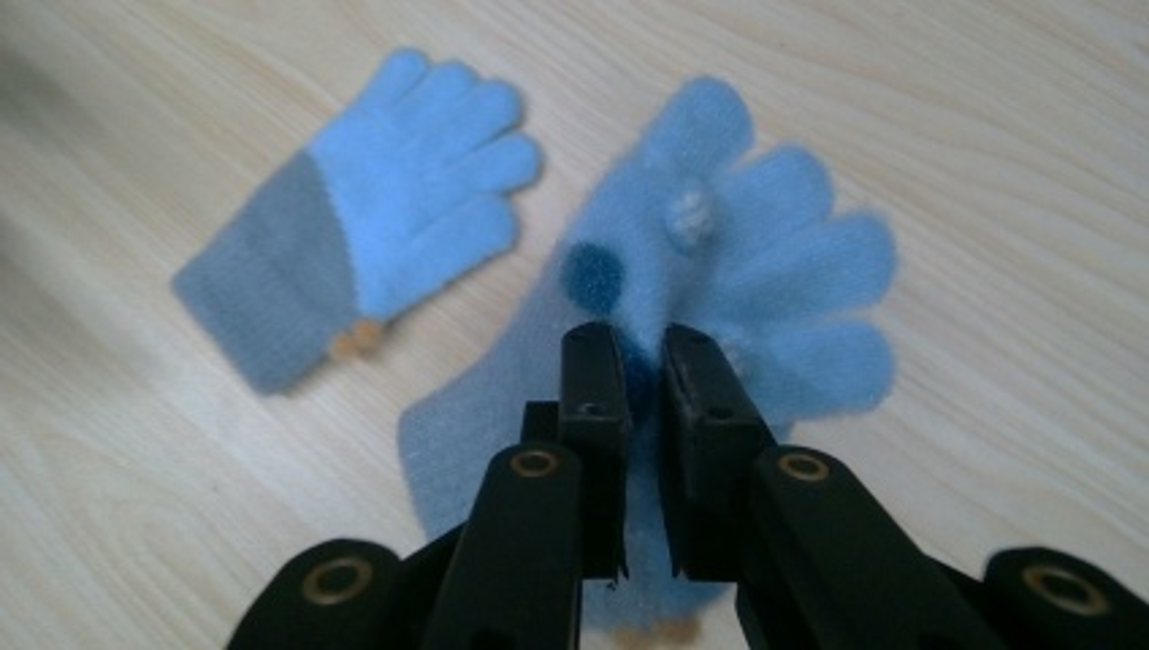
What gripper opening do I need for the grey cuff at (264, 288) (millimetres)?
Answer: 56 millimetres.
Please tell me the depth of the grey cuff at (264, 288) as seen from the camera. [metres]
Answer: 0.196 metres.
